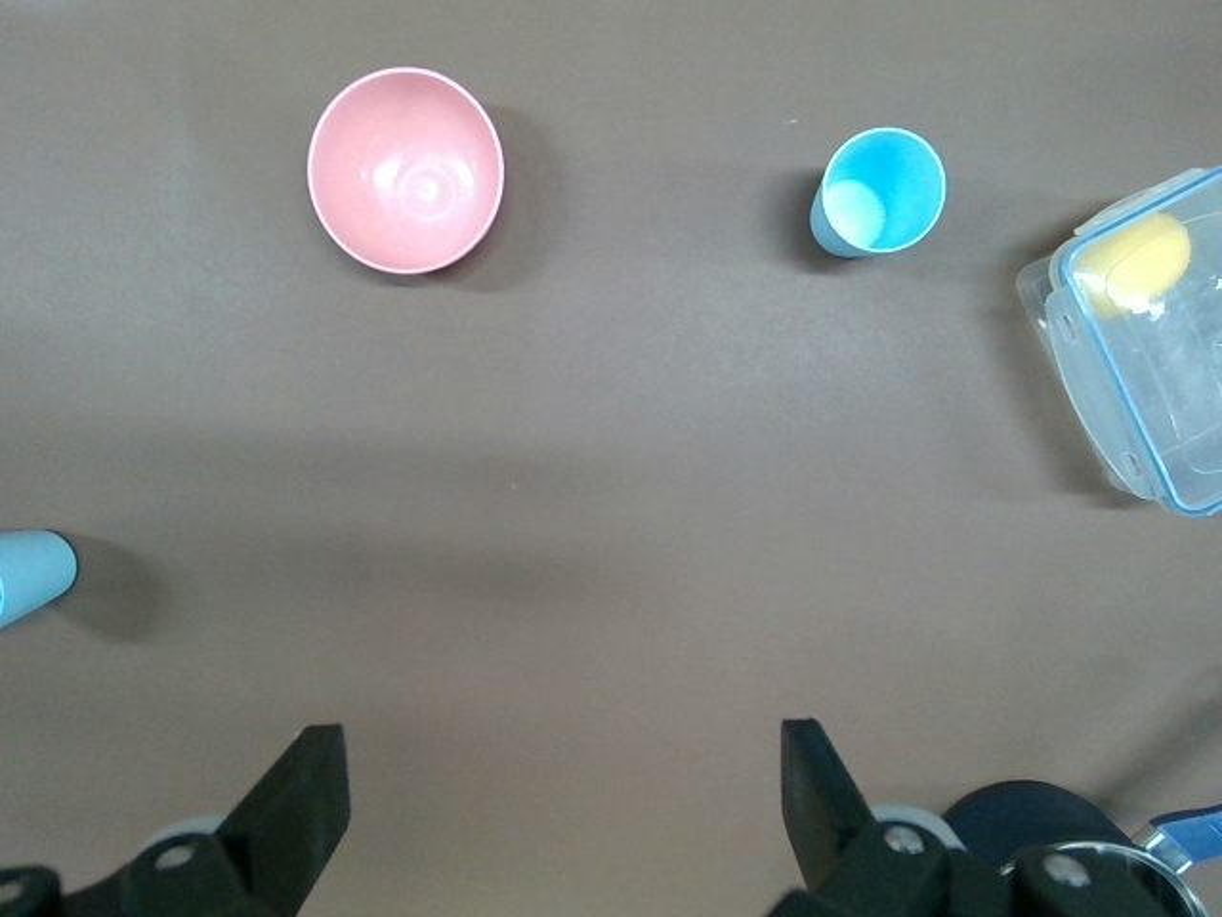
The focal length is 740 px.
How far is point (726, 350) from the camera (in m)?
0.550
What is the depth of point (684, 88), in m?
0.531
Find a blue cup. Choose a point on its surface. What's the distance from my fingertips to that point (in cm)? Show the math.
Where the fingertips would meet: at (567, 730), depth ≈ 16.4 cm
Blue cup: at (881, 199), depth ≈ 52.5 cm
Forward = object depth − fingertip depth = 52.5 − 16.4 = 36.1 cm
Right of the fingertips ≈ 20.0 cm
Down from the fingertips ≈ -24.7 cm
Total distance = √(forward² + right² + down²) = √(36.1² + 20.0² + (-24.7)²) = 48.1 cm
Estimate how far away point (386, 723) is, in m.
0.594
